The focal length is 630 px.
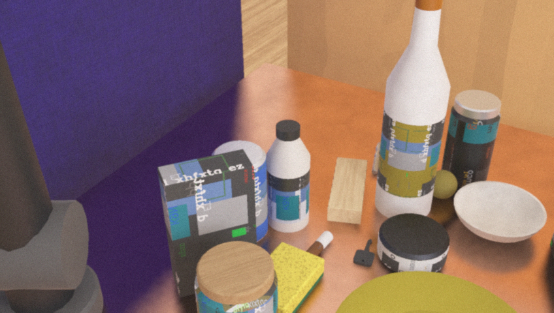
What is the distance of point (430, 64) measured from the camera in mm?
723

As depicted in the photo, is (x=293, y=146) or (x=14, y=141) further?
(x=293, y=146)

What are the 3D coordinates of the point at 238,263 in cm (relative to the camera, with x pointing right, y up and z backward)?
(-3.7, -10.5, -61.4)

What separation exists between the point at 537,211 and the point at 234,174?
1.361 feet

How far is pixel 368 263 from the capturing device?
766 mm

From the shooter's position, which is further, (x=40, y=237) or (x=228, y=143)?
(x=228, y=143)

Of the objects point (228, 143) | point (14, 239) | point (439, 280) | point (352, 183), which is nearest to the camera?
point (14, 239)

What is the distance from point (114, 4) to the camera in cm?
92.4

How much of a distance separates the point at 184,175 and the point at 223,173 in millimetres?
40

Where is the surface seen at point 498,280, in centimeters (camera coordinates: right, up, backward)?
(26.2, -14.7, -74.5)

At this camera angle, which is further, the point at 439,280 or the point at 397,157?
the point at 397,157

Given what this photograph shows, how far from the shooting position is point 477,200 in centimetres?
85.3

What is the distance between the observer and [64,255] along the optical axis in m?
0.615

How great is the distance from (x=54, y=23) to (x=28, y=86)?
0.297 feet

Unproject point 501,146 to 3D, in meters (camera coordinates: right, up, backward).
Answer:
(0.350, 0.016, -0.982)

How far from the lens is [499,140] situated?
0.996 m

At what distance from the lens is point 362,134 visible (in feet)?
3.334

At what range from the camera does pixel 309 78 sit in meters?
1.179

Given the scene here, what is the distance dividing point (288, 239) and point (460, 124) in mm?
278

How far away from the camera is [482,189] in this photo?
33.67 inches

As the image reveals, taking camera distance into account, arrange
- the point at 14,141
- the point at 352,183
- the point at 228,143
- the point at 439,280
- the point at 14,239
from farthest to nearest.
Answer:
the point at 352,183
the point at 228,143
the point at 439,280
the point at 14,239
the point at 14,141

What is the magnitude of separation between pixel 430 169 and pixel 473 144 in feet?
0.302

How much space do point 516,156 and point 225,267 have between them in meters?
0.552
